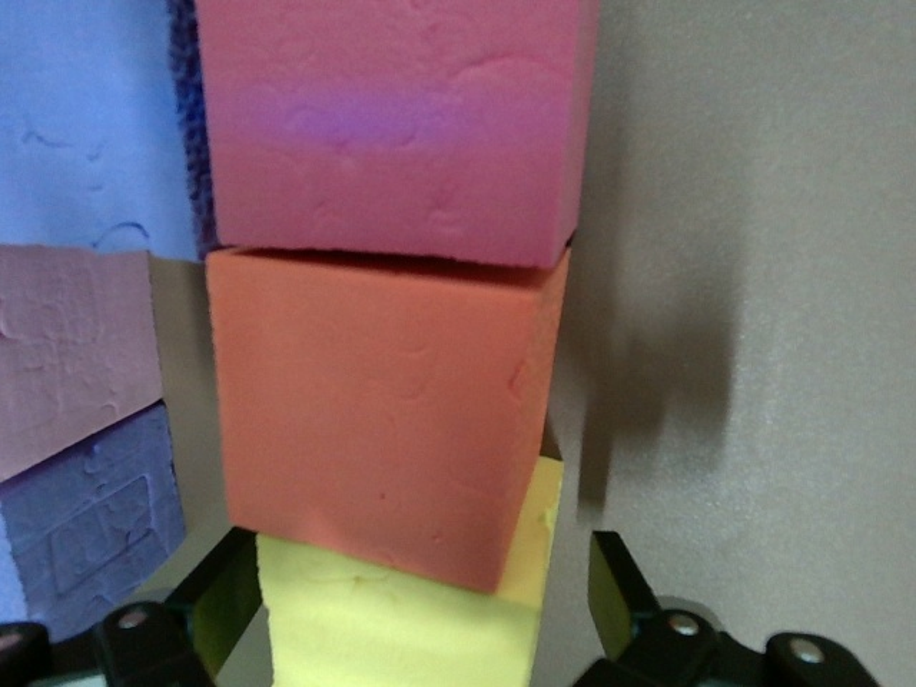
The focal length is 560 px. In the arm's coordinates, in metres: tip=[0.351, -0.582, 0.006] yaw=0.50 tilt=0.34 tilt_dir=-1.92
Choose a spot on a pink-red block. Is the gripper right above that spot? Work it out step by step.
Pink-red block: at (388, 123)
Spot straight below the gripper: (427, 559)
Error right in the picture ≈ 0.014 m (measured in the arm's xy plane; from this camera angle, the point appears left of the landing spot)
Error up in the picture ≈ 0.115 m
Picture right, in the arm's axes = (cos(yaw), sin(yaw)) = (cos(0.50), sin(0.50)) = (0.878, 0.479)
Picture up, in the arm's axes = (-sin(yaw), cos(yaw)) = (-0.479, 0.878)
Move = error right · picture right + error up · picture up = 0.014 · (0.878, 0.479) + 0.115 · (-0.479, 0.878) = (-0.043, 0.108) m
Target = tip + move = (0.351, -0.582) + (-0.043, 0.108) = (0.308, -0.474) m
Distance to move = √((-0.043)² + 0.108²) = 0.116 m
Lined up (within 0.02 m)? 0.116 ≥ 0.02, so no
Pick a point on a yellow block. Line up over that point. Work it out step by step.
Yellow block: at (400, 624)
Spot straight below the gripper: (427, 559)
Error right in the picture ≈ 0.008 m (measured in the arm's xy plane; from this camera angle, the point appears left of the landing spot)
Error up in the picture ≈ 0.016 m (measured in the arm's xy plane; from this camera angle, the point appears below the landing spot)
Picture right, in the arm's axes = (cos(yaw), sin(yaw)) = (cos(0.50), sin(0.50)) = (0.878, 0.479)
Picture up, in the arm's axes = (-sin(yaw), cos(yaw)) = (-0.479, 0.878)
Move = error right · picture right + error up · picture up = 0.008 · (0.878, 0.479) + 0.016 · (-0.479, 0.878) = (-0.001, 0.018) m
Target = tip + move = (0.351, -0.582) + (-0.001, 0.018) = (0.350, -0.564) m
Distance to move = √((-0.001)² + 0.018²) = 0.018 m
Lined up before the move (within 0.02 m)? 0.018 < 0.02, so yes
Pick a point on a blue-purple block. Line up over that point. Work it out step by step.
Blue-purple block: at (86, 115)
Spot straight below the gripper: (427, 559)
Error right in the picture ≈ -0.044 m
Error up in the picture ≈ 0.120 m
Picture right, in the arm's axes = (cos(yaw), sin(yaw)) = (cos(0.50), sin(0.50)) = (0.878, 0.479)
Picture up, in the arm's axes = (-sin(yaw), cos(yaw)) = (-0.479, 0.878)
Move = error right · picture right + error up · picture up = -0.044 · (0.878, 0.479) + 0.120 · (-0.479, 0.878) = (-0.096, 0.084) m
Target = tip + move = (0.351, -0.582) + (-0.096, 0.084) = (0.255, -0.498) m
Distance to move = √((-0.096)² + 0.084²) = 0.128 m
Lined up before the move (within 0.02 m)? 0.128 ≥ 0.02, so no
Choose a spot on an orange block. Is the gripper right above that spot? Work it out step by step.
Orange block: at (379, 417)
Spot straight below the gripper: (427, 559)
Error right in the picture ≈ 0.009 m (measured in the arm's xy plane; from this camera angle, the point appears left of the landing spot)
Error up in the picture ≈ 0.067 m
Picture right, in the arm's axes = (cos(yaw), sin(yaw)) = (cos(0.50), sin(0.50)) = (0.878, 0.479)
Picture up, in the arm's axes = (-sin(yaw), cos(yaw)) = (-0.479, 0.878)
Move = error right · picture right + error up · picture up = 0.009 · (0.878, 0.479) + 0.067 · (-0.479, 0.878) = (-0.024, 0.063) m
Target = tip + move = (0.351, -0.582) + (-0.024, 0.063) = (0.327, -0.519) m
Distance to move = √((-0.024)² + 0.063²) = 0.067 m
Lined up (within 0.02 m)? 0.067 ≥ 0.02, so no
